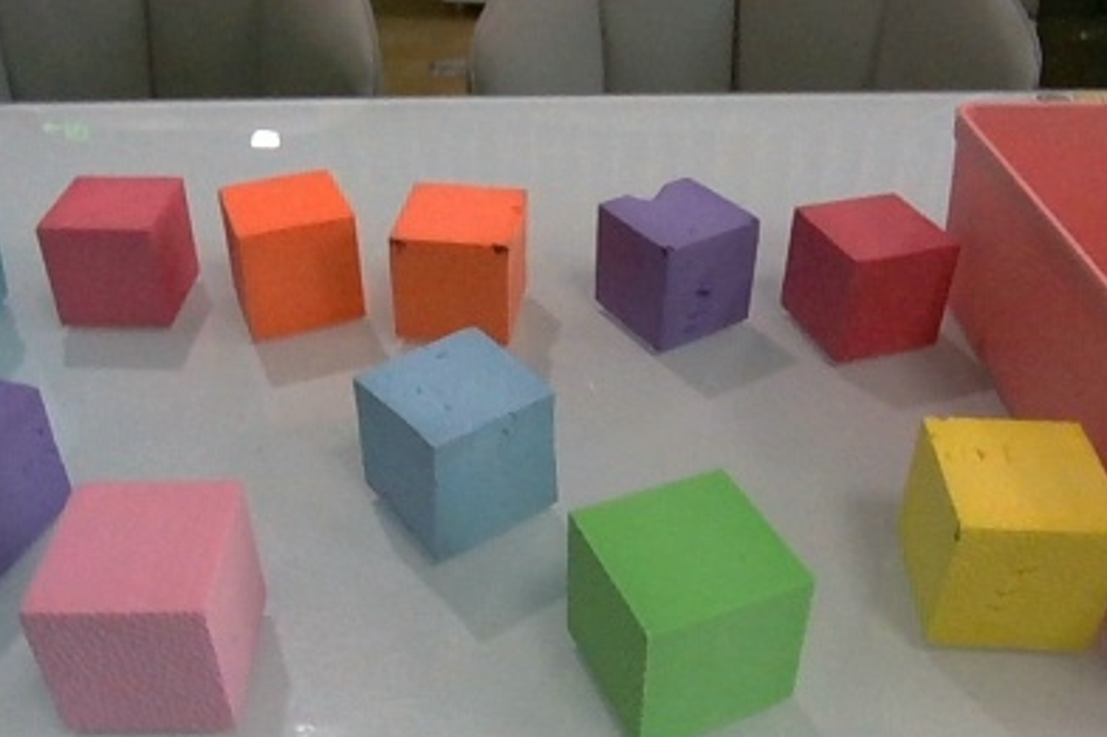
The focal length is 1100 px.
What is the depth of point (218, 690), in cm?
36.7
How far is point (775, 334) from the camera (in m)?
0.581
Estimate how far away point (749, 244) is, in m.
0.562
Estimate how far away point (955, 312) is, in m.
0.562
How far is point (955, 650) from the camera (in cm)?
40.9
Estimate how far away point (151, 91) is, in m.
1.022
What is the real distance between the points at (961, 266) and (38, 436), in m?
0.430
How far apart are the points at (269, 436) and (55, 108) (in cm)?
61.3
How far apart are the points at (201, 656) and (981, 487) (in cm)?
28.2
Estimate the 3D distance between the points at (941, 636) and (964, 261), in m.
0.211
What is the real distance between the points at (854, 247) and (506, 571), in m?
0.225
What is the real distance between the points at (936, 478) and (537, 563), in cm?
15.6
